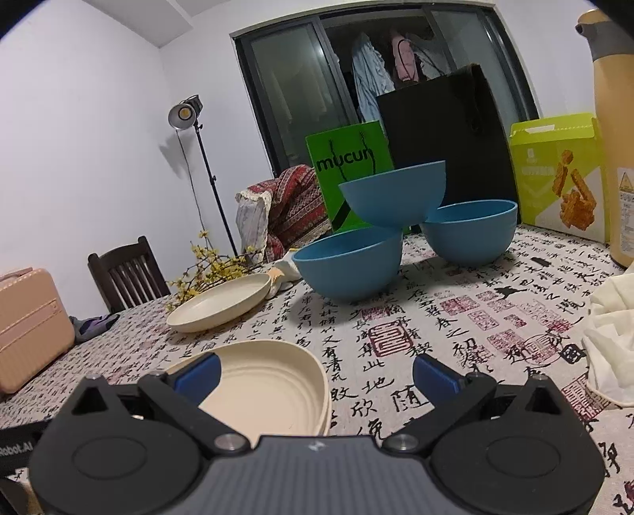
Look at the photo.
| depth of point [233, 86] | 174cm |
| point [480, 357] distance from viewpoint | 20cm |
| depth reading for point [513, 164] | 44cm |
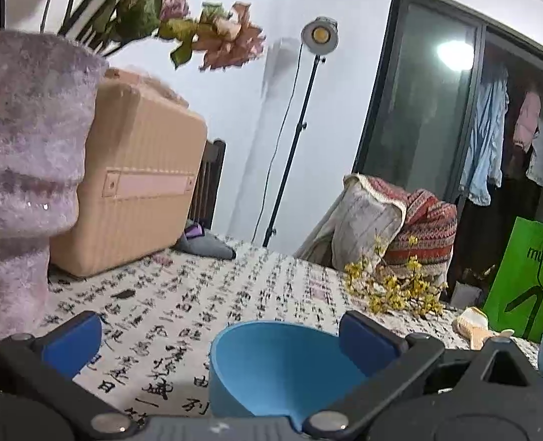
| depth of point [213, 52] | 33cm |
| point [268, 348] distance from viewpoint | 30cm |
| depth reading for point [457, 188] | 220cm |
